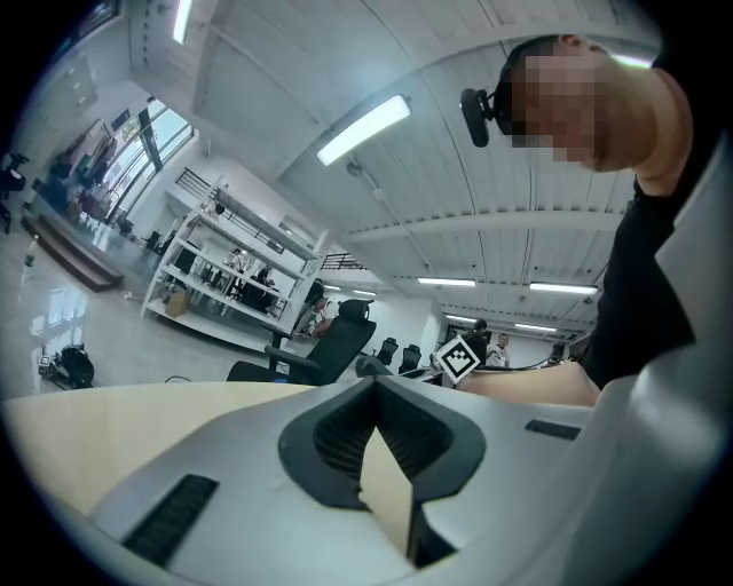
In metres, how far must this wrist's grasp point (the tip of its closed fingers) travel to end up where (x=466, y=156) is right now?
2.230

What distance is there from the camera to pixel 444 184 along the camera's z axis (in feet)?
6.135

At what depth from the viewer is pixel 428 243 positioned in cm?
308.2

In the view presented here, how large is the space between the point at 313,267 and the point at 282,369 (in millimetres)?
1803

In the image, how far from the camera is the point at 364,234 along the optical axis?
3.468m

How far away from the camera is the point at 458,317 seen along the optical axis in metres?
4.916

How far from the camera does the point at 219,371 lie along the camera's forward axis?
1.452 m

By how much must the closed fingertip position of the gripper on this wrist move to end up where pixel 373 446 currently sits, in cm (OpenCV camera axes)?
(0.2, 24.1, 14.9)

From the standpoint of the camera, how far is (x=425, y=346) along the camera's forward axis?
184.76 inches

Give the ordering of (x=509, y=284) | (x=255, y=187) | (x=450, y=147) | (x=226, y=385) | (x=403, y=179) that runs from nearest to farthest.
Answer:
(x=226, y=385) < (x=450, y=147) < (x=403, y=179) < (x=509, y=284) < (x=255, y=187)

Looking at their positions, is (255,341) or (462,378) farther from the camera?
(255,341)

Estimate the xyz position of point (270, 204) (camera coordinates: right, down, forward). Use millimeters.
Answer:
(-4618, -4098, 7019)

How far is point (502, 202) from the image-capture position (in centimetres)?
170.3

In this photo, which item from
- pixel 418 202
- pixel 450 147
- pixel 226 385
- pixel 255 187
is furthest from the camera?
pixel 255 187

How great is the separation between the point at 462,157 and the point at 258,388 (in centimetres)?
234.9

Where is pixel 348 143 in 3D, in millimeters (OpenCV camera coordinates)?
(-200, -1473, 1410)

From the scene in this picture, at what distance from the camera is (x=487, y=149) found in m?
1.234

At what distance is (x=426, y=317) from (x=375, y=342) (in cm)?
169.3

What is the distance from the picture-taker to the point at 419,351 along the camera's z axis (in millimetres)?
4239

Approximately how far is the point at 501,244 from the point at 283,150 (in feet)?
12.106

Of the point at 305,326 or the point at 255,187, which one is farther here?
the point at 255,187

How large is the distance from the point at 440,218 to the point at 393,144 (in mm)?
1279

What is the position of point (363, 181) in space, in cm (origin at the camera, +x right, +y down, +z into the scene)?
(-7.5, -160.2, 227.3)

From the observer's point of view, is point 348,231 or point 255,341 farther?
point 348,231

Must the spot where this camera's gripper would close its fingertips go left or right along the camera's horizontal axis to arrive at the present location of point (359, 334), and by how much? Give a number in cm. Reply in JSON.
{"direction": "left", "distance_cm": 6.3}

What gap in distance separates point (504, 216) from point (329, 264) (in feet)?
16.974

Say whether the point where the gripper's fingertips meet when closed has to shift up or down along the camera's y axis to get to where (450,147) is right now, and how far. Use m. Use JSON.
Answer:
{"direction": "up", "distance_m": 1.558}
